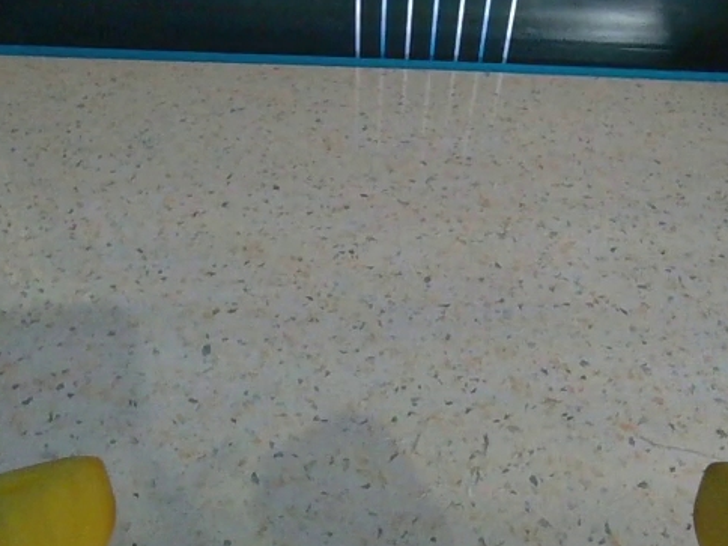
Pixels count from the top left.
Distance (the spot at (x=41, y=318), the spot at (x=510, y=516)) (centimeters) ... 19.2
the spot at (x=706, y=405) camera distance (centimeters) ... 20.8
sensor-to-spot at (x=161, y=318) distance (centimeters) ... 23.7
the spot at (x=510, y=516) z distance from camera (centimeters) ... 17.9
